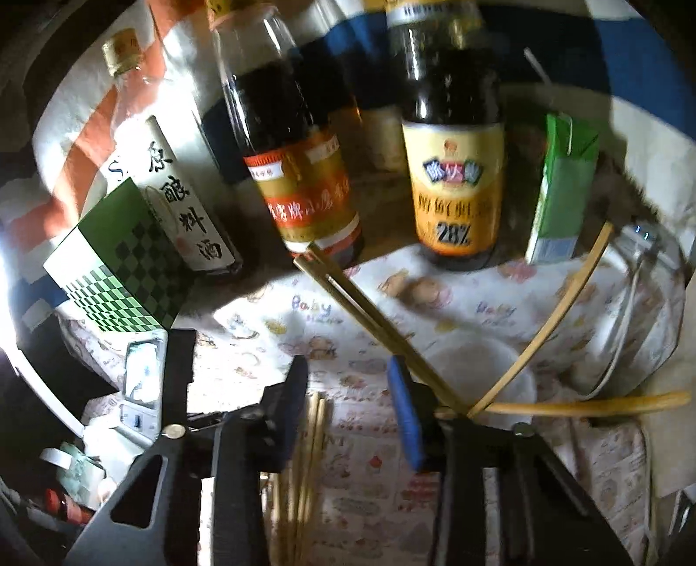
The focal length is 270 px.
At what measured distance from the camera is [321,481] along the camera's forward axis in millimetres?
216

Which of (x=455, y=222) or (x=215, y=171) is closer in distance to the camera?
(x=455, y=222)

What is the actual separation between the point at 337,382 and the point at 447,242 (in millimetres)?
195

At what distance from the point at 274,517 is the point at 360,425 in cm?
14.2

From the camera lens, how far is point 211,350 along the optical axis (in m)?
0.27

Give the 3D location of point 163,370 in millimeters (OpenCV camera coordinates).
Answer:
(-114, 53, 131)

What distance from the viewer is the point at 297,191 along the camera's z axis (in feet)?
0.52

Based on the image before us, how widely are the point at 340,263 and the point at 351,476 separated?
0.20m

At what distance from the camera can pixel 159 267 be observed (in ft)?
0.68

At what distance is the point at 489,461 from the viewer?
6.0 cm

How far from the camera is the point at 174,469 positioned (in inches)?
1.91

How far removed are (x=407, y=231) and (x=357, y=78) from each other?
12.8 centimetres

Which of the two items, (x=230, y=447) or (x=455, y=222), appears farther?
(x=455, y=222)

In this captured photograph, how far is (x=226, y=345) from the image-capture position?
25.9 centimetres

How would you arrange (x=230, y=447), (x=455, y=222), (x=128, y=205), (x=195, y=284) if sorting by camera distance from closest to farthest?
(x=230, y=447)
(x=455, y=222)
(x=128, y=205)
(x=195, y=284)

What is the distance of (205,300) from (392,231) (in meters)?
0.18

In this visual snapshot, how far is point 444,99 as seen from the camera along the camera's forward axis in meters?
0.10

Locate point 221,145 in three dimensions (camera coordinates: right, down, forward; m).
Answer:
(-0.096, -0.106, 0.170)

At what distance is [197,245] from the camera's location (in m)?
0.20

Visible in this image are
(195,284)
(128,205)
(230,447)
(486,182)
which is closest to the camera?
(230,447)

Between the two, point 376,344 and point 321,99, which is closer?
point 321,99

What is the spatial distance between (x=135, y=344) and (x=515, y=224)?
1.042 ft

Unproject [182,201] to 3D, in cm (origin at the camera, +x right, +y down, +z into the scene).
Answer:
(-12.4, -6.2, 16.8)
